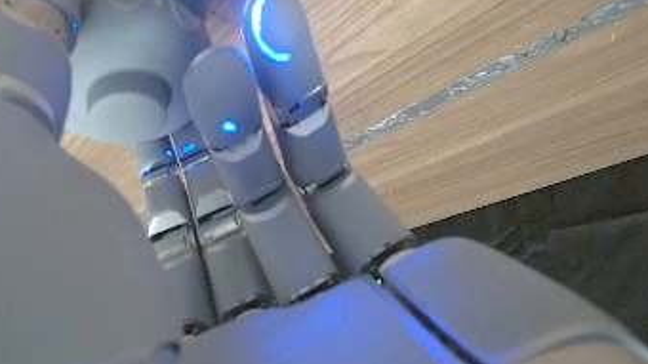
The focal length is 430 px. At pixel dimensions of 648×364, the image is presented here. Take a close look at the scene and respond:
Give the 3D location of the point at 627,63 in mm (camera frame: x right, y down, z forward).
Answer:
(207, -75, 359)

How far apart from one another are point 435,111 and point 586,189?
9.76 inches

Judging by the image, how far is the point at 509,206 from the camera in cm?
56.3

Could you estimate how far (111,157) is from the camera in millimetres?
356

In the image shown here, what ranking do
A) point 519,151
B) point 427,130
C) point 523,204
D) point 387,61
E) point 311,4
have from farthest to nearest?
point 523,204, point 519,151, point 427,130, point 387,61, point 311,4

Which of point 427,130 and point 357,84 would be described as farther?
point 427,130

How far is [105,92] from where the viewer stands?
4.66 inches

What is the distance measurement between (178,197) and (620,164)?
512 mm

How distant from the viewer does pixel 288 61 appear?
0.104 m

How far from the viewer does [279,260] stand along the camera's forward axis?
0.106m

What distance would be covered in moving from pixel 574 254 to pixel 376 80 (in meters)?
0.324

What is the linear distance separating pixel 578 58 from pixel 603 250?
0.239 metres

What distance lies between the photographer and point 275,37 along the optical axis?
3.96 inches

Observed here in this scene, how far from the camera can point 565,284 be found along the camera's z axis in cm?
51.2

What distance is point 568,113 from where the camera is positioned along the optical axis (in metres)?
0.410

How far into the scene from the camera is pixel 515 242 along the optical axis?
0.551 m

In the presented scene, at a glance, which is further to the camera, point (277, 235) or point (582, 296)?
point (582, 296)

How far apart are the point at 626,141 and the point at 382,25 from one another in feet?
1.022

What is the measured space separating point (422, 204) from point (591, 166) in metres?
0.166

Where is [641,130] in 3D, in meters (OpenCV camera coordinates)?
(0.275, -0.040, 0.453)

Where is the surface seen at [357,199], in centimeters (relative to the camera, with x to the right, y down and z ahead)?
(0.7, 0.4, 11.3)

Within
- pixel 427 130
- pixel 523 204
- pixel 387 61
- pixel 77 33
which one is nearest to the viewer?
pixel 77 33
